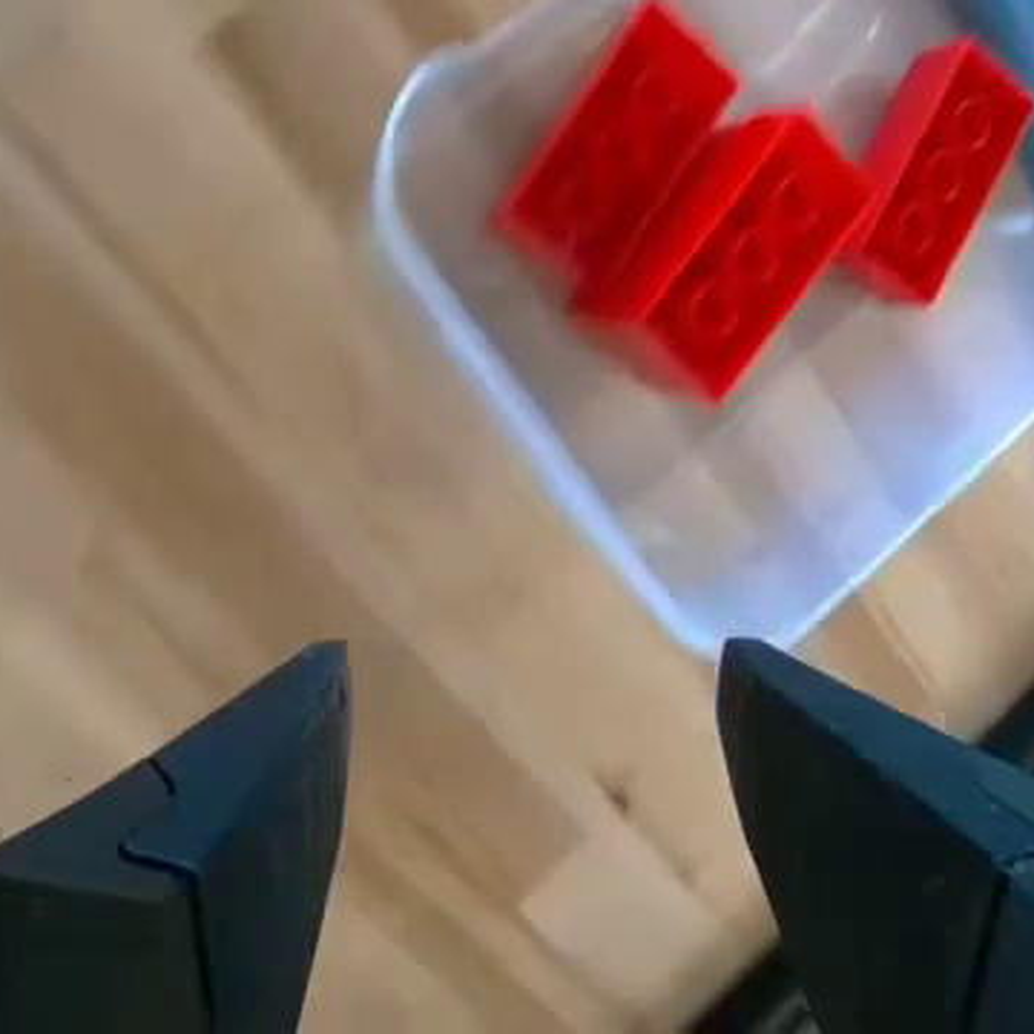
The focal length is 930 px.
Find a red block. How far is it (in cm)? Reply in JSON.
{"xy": [960, 113], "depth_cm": 25.3}
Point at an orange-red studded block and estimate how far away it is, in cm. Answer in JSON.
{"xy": [762, 213], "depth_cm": 21.8}
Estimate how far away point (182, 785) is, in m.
0.070
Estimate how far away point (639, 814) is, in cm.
30.4
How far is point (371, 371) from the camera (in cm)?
24.7
